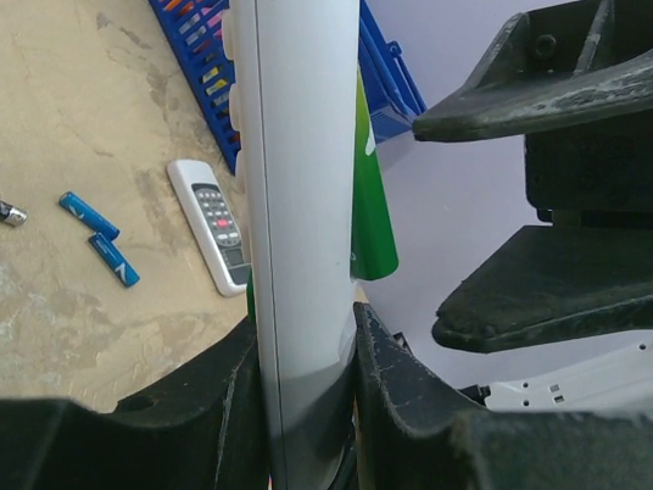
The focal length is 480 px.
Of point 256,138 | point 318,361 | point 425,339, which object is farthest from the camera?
point 425,339

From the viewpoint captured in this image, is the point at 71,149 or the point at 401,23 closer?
the point at 71,149

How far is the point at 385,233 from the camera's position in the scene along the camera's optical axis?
0.315 ft

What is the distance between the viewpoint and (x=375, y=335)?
11.1 cm

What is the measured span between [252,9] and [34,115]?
1.097 feet

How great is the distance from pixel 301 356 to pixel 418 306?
0.720 meters

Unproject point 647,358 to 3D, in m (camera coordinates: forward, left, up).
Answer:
(0.411, -0.286, -0.102)

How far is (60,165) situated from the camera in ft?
1.090

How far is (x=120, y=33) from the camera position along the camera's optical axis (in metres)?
0.464

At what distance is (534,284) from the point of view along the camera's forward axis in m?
0.104

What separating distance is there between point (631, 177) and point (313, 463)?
11.6cm

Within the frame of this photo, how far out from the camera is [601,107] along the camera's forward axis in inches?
3.35

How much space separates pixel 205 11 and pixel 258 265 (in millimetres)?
513

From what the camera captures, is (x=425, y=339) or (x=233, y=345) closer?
(x=233, y=345)

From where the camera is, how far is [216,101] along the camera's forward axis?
532 mm

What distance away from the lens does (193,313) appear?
1.272 feet

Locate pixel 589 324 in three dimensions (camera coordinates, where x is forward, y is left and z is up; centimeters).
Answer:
(9.6, -5.4, -1.7)

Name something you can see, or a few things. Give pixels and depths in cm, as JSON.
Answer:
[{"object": "grey remote", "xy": [213, 224], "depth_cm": 43.6}, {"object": "blue basket", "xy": [207, 11], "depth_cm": 51.1}]
